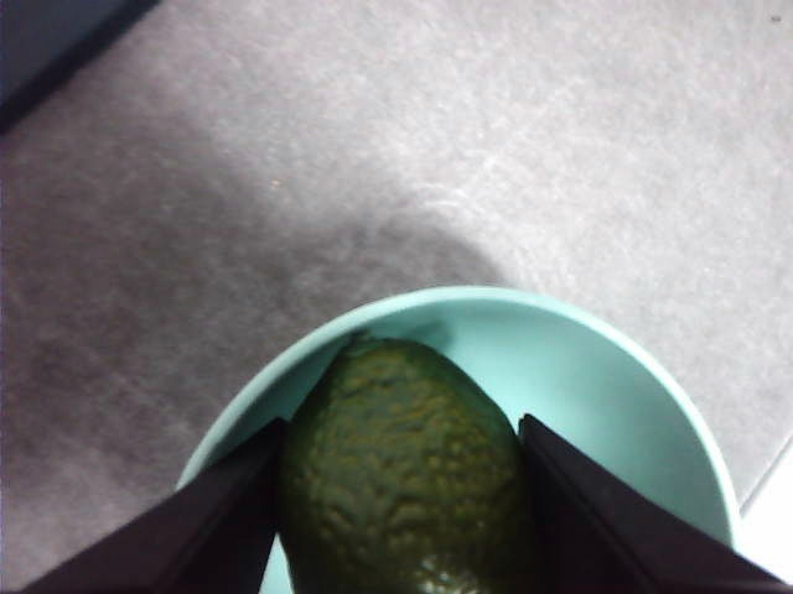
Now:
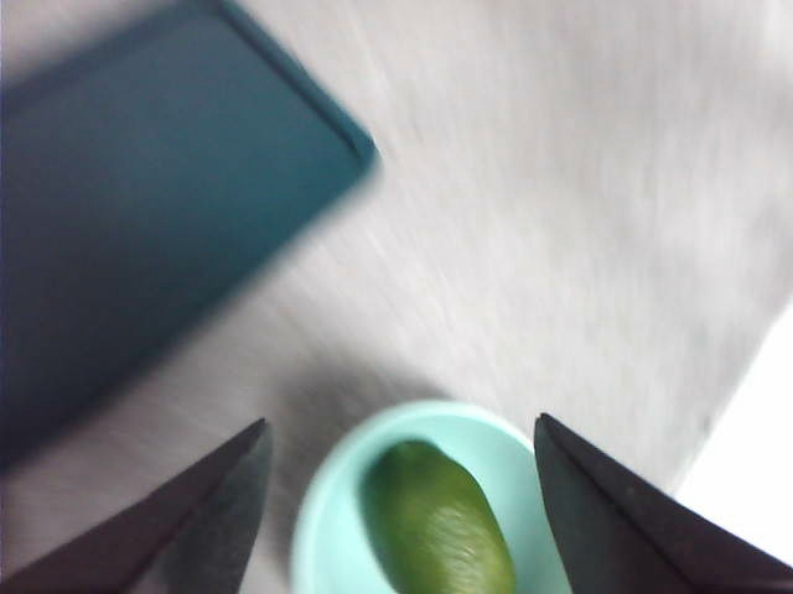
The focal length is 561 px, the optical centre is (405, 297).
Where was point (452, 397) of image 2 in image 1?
[492, 279]
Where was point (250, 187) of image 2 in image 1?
out of view
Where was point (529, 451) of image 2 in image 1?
[641, 388]
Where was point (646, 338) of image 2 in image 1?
out of view
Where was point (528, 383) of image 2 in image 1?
[618, 249]
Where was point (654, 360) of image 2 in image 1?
out of view
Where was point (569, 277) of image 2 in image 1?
[697, 63]
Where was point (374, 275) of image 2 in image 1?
[353, 59]
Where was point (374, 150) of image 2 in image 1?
out of view
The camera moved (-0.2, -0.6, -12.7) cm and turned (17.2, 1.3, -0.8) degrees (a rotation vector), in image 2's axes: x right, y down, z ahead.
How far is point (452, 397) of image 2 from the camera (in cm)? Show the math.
In image 1: (492, 279)
Lens distortion: small
Without the rotation = (492, 279) rotated by (-17.2, -1.3, 0.8) degrees = (481, 452)
Disparity in y = 452 - 397 = 55 px
Pixels from centre = 452 - 297 = 155 px
Depth = (focal length * move down - pixels from centre * move ahead) / disparity = (561 * (-0.6) - 155 * (-12.7)) / 55 = (-336.6 - (-1968.5)) / 55 = 1631.9 / 55 = 29.7 cm
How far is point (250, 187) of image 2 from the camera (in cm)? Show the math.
In image 1: out of view, so can't triangulate
Depth: about 30.4 cm
